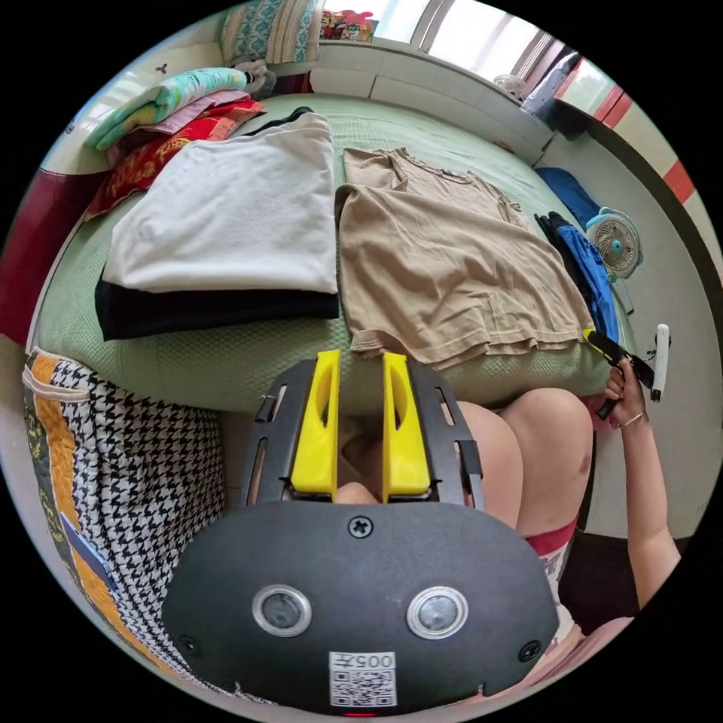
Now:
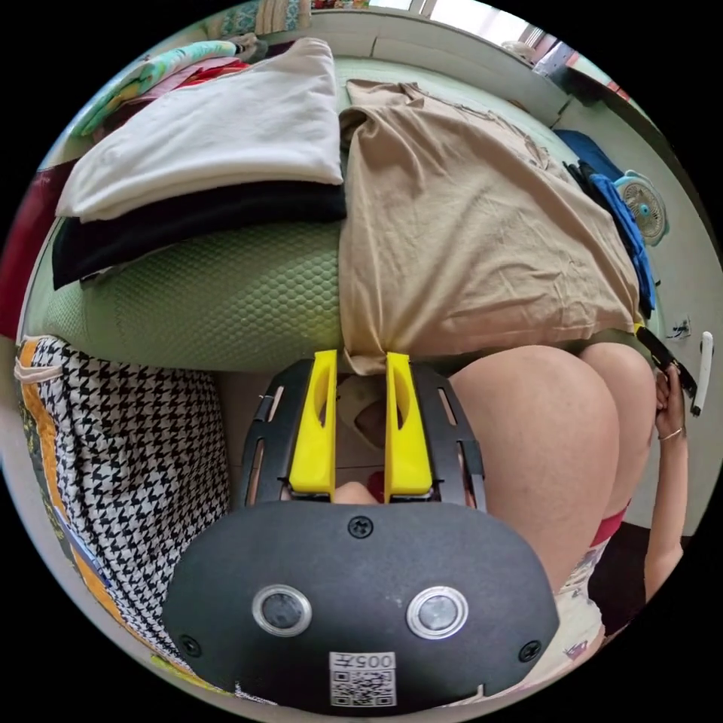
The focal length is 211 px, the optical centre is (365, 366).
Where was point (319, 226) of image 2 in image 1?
[320, 319]
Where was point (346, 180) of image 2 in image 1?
[338, 287]
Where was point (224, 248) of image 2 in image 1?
[252, 330]
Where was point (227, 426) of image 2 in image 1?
[225, 454]
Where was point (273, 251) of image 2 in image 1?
[288, 337]
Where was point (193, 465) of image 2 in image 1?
[197, 484]
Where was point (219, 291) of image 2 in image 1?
[249, 361]
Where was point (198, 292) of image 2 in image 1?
[232, 360]
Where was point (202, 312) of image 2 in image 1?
[235, 374]
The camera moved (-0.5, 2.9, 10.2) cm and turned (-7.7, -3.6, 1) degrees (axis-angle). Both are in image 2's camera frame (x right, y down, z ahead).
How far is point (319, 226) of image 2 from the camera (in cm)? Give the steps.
In image 1: (320, 319)
Lens distortion: too large to triangulate
Estimated depth ≈ 16.3 cm
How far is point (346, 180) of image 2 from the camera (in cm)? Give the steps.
In image 1: (338, 287)
Lens distortion: too large to triangulate
Estimated depth ≈ 14.4 cm
